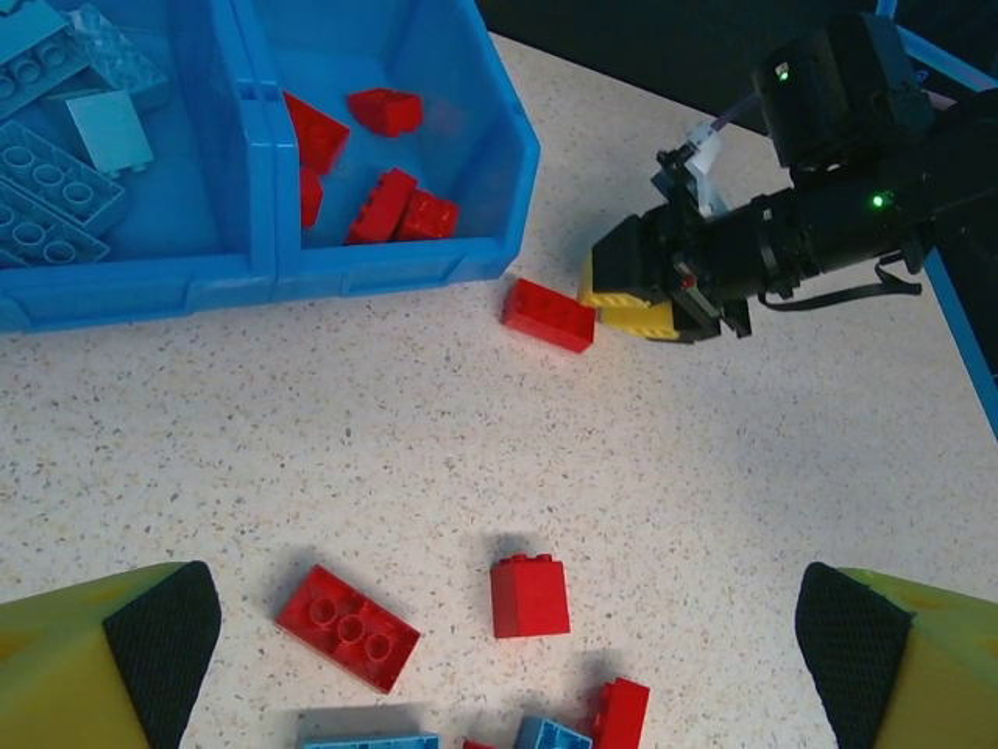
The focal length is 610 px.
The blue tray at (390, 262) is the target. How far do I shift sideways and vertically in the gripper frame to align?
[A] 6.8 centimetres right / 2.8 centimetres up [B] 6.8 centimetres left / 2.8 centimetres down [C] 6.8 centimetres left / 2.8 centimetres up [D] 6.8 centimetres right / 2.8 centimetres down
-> [B] 6.8 centimetres left / 2.8 centimetres down
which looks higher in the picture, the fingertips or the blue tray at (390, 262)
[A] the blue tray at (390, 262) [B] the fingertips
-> [A] the blue tray at (390, 262)
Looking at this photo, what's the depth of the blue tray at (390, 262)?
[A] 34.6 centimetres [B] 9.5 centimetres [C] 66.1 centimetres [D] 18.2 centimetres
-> [A] 34.6 centimetres
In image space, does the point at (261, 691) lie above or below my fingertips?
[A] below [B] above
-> [A] below
